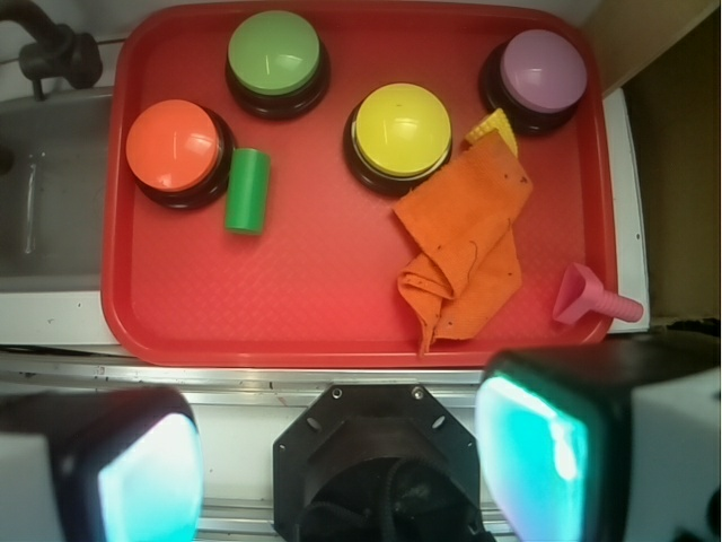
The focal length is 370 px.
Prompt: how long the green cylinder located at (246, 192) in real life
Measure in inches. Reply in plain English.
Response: A ruler laid along the green cylinder located at (246, 192) would read about 2.5 in.

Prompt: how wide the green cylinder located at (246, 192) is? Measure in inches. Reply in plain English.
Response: Edge to edge, the green cylinder located at (246, 192) spans 1.1 in.

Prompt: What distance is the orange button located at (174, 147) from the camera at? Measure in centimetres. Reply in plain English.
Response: From the viewpoint of this photo, the orange button located at (174, 147) is 26.7 cm away.

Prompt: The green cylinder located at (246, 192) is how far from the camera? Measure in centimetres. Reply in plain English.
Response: In this image, the depth of the green cylinder located at (246, 192) is roughly 27.1 cm.

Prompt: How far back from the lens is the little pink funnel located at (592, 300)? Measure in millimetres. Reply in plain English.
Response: The estimated depth of the little pink funnel located at (592, 300) from the camera is 273 mm.

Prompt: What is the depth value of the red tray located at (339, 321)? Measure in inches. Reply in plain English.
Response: The z-distance from the camera to the red tray located at (339, 321) is 11.5 in.

